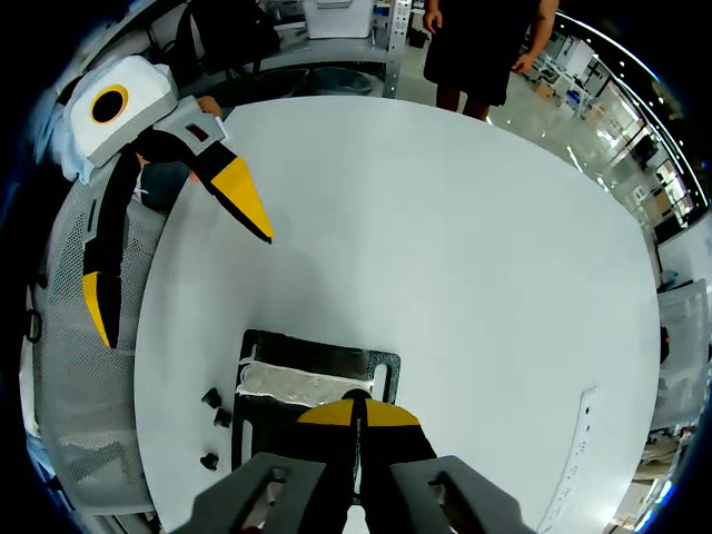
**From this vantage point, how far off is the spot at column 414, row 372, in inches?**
7.5 in

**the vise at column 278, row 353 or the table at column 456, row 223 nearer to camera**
the vise

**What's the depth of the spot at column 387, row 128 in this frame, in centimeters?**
27.5 cm

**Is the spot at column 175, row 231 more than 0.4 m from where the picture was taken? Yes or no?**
no

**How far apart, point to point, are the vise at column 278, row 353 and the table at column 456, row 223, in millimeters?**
214 mm

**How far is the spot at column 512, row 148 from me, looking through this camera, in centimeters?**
28.9 cm

